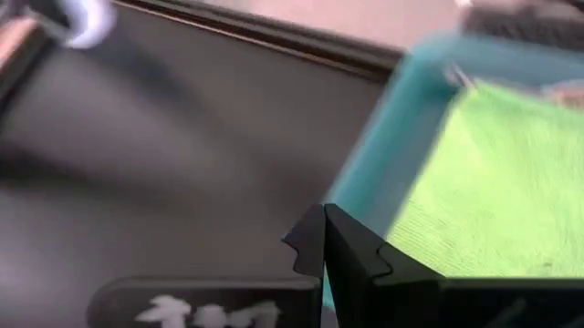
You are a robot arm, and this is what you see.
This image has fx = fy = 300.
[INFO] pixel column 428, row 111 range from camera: 22.5 cm
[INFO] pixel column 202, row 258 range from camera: 27.0 cm
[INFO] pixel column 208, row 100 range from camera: 32.4 cm
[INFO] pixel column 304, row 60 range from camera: 30.3 cm
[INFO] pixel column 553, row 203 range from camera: 16.2 cm
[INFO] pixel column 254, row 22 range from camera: 33.3 cm
